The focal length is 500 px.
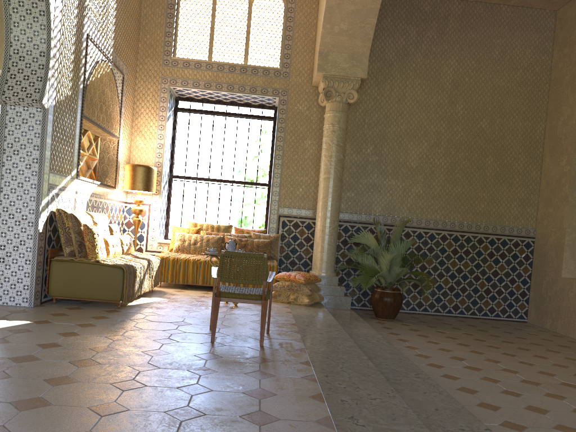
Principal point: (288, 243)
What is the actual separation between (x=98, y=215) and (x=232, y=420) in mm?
7257

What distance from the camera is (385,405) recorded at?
458 cm

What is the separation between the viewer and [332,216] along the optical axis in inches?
478

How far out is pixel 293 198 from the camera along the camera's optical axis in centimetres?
1298

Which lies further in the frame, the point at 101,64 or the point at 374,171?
the point at 374,171

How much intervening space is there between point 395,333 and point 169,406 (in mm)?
6938

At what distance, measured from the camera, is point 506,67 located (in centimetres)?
1319

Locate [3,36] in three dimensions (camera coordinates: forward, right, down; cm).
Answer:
(1246, -713, -518)

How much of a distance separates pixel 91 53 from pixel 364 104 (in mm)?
6738

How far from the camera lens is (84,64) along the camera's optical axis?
913 cm

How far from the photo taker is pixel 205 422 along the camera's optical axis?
3825 mm

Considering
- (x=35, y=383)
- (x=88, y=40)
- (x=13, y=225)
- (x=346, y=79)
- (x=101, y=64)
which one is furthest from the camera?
(x=346, y=79)

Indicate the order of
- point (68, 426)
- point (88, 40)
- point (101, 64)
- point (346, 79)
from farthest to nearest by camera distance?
point (346, 79) → point (101, 64) → point (88, 40) → point (68, 426)

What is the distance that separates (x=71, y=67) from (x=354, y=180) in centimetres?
721

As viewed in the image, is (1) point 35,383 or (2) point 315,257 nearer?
(1) point 35,383

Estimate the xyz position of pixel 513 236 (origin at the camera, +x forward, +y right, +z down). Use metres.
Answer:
(13.33, 6.04, -0.20)

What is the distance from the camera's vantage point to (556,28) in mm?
13174

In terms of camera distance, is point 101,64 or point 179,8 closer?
point 101,64

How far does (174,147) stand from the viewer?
13.7 metres

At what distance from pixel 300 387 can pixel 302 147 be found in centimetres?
897

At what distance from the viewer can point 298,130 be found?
12941mm

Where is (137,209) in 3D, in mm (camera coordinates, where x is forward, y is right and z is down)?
(11850, -3580, -816)

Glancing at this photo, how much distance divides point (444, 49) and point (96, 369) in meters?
12.0
